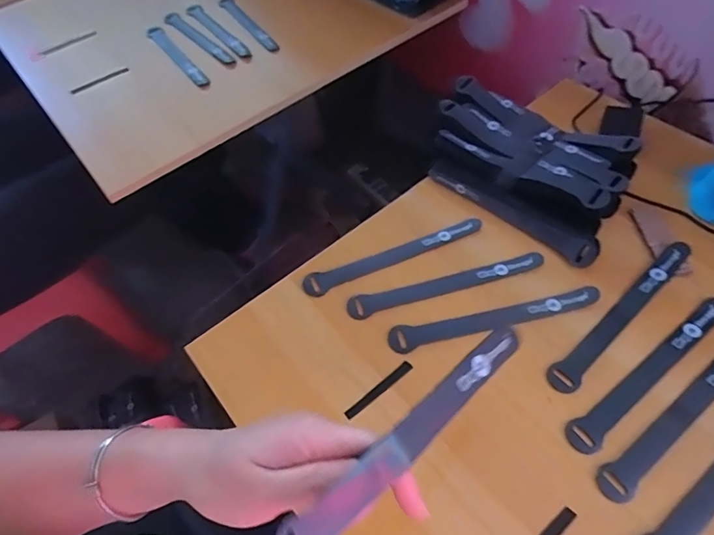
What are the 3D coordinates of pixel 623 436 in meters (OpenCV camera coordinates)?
(0.212, 0.135, 0.366)

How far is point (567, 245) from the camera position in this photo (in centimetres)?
46.2

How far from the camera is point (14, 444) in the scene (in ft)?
0.99

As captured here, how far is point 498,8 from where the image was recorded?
0.75m

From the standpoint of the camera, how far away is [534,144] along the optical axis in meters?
0.52

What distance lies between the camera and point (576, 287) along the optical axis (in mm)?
445

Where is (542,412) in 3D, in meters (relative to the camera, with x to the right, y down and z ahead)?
(0.152, 0.119, 0.377)

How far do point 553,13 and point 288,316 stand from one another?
60.1 centimetres

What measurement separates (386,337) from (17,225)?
0.64m

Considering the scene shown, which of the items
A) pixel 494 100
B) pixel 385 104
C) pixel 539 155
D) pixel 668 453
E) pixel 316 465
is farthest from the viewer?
pixel 385 104

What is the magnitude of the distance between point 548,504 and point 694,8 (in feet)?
1.90

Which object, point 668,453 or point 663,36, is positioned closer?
point 668,453

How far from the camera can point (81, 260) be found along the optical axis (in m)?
0.79

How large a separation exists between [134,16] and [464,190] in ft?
2.73

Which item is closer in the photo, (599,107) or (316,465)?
(316,465)

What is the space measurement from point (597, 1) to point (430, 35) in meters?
0.49

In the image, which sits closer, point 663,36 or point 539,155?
point 539,155

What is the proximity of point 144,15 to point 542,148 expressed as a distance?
2.807 ft

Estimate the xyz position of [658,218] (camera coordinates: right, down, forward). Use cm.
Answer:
(32.0, -5.2, 48.8)

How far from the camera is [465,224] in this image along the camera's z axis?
50.0 centimetres

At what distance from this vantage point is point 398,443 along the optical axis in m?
0.23

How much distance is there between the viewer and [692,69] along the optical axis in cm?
56.5

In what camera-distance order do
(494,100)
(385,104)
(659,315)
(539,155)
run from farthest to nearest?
(385,104) → (494,100) → (539,155) → (659,315)
